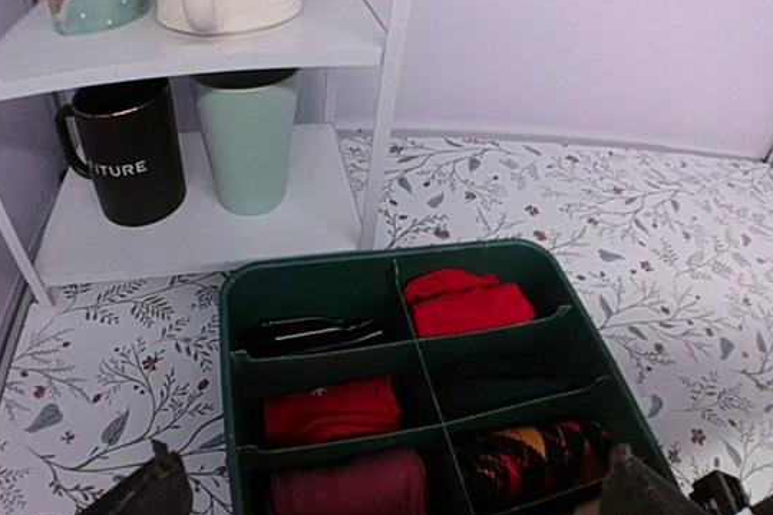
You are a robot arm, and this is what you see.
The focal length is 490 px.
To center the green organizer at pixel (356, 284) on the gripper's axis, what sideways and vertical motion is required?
left 2.5 centimetres; down 8.1 centimetres
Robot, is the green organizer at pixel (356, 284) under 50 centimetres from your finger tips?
yes
